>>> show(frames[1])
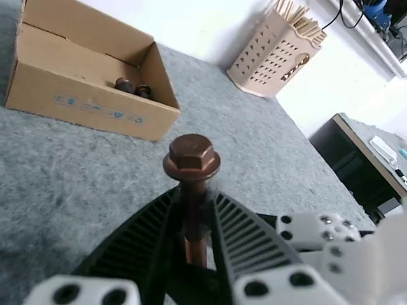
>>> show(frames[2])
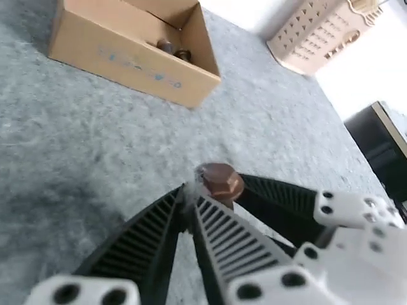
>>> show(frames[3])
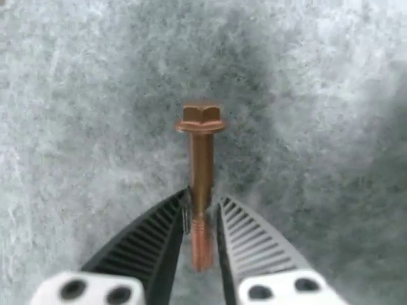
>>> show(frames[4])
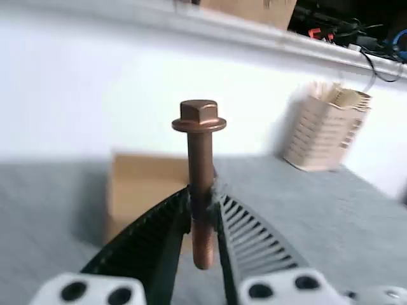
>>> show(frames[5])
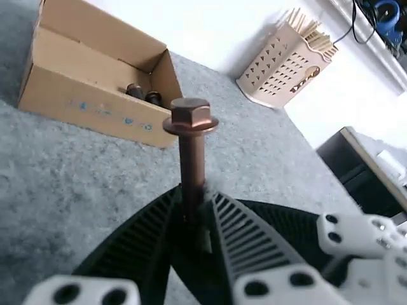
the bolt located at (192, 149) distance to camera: 115 millimetres.
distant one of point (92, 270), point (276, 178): Point (276, 178).
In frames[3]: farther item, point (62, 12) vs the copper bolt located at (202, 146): Point (62, 12).
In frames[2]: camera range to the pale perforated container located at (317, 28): 550 millimetres.
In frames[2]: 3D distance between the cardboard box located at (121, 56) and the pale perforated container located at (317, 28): 444 millimetres.
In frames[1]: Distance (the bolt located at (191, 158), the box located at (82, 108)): 206 millimetres.
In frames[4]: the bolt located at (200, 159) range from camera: 121 millimetres.
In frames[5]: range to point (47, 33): 326 millimetres.
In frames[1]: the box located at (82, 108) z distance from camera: 265 millimetres.
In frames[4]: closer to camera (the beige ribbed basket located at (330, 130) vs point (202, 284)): Point (202, 284).
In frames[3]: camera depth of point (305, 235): 150 millimetres.
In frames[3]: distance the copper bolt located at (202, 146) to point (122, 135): 73 millimetres.
